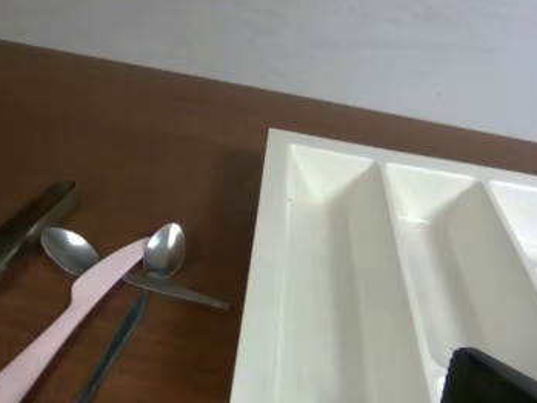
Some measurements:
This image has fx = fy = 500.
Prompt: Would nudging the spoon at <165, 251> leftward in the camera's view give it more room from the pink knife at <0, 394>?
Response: No.

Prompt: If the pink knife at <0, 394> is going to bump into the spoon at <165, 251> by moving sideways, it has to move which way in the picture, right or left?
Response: Right.

